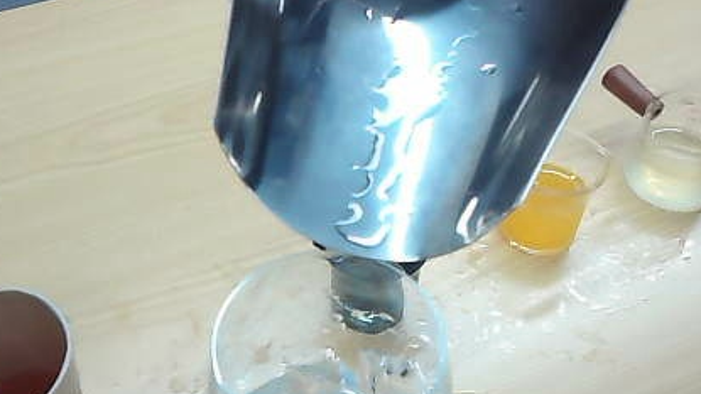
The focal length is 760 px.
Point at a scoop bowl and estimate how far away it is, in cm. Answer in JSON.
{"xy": [428, 24], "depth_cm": 22.1}
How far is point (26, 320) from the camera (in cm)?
36.0
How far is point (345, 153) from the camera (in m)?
0.22
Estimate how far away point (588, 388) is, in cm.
42.6
